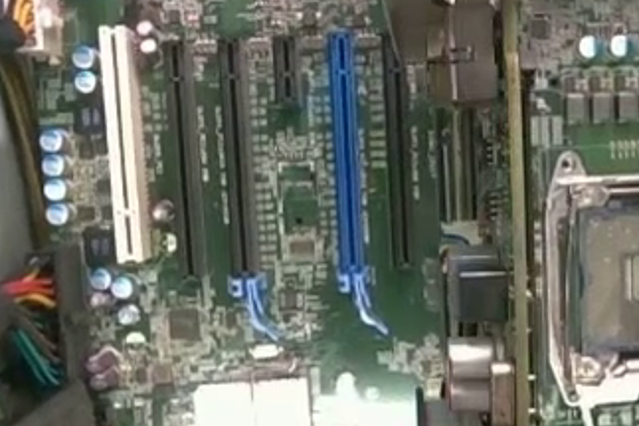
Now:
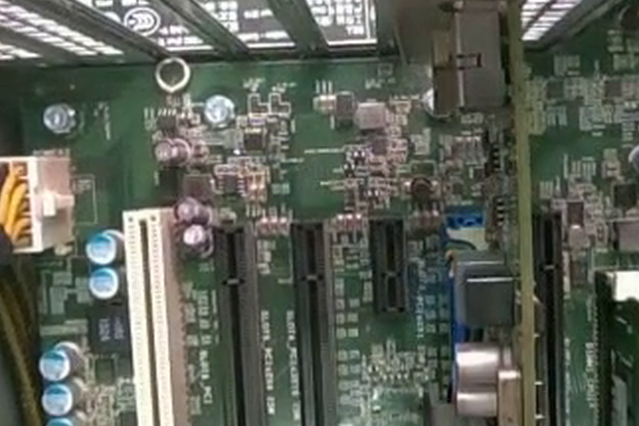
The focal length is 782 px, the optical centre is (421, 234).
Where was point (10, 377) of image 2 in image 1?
[18, 150]
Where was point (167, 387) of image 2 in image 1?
[131, 154]
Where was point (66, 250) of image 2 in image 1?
[57, 62]
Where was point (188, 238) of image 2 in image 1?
[144, 48]
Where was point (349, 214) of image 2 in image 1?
[259, 38]
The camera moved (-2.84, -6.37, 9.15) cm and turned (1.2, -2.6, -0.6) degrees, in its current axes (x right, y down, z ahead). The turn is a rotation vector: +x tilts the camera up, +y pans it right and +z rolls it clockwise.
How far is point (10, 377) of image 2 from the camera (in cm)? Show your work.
Match in image 1: (18, 150)
Lens distortion: small
With the camera's turn undone = (18, 150) rotated by (-1.2, 2.6, 0.6) degrees = (63, 164)
Disparity in y = 164 − 377 = -213 px
Pixels from centre = 164 − 234 = -70 px
Depth = (focal length × move down − pixels from centre × move ahead) / disparity = (782 × (-6.37) − (-70) × 9.15) / (-213) = (-4981.34 − (-640.5)) / (-213) = -4340.84 / (-213) = 20.4 cm
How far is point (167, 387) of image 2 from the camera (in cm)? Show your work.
Match in image 1: (131, 154)
Lens distortion: small
With the camera's turn undone = (131, 154) rotated by (-1.2, 2.6, 0.6) degrees = (172, 169)
Disparity in y = 169 − 387 = -218 px
Pixels from centre = 169 − 234 = -65 px
Depth = (focal length × move down − pixels from centre × move ahead) / disparity = (782 × (-6.37) − (-65) × 9.15) / (-218) = (-4981.34 − (-594.75)) / (-218) = -4386.59 / (-218) = 20.1 cm
